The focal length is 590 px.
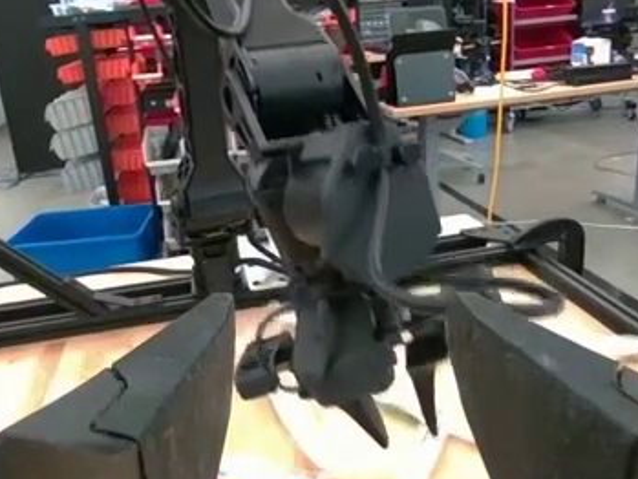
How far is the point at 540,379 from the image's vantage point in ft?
0.253

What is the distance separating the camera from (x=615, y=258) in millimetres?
2597

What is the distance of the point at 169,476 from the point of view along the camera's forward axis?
0.218 feet

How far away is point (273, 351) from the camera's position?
15.66 inches

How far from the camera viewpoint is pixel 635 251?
2659 mm

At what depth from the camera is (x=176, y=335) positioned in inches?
3.30

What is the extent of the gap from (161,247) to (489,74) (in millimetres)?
1518

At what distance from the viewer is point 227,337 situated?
0.302 feet

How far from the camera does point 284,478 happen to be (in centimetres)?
41.7

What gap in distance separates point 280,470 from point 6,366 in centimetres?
32.6

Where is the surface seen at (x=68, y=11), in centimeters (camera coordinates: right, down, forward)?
(-100.9, -91.4, 228.0)

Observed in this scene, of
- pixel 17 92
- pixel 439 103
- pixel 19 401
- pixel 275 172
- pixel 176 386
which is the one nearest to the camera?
pixel 176 386

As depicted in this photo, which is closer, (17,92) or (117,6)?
(117,6)

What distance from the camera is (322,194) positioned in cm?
28.8

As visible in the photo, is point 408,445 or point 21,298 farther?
point 21,298

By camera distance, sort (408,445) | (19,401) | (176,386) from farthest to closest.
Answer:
(19,401), (408,445), (176,386)

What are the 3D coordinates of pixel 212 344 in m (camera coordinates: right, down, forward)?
(-0.015, 0.015, 0.083)

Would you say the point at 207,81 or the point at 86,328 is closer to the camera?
the point at 207,81

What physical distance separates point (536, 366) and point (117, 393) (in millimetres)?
51

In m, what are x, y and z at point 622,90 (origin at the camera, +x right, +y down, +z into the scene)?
(1.187, -0.587, 2.373)

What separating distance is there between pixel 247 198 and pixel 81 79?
2073mm

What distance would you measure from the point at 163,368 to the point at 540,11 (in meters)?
5.303

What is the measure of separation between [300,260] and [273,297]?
31.5 centimetres
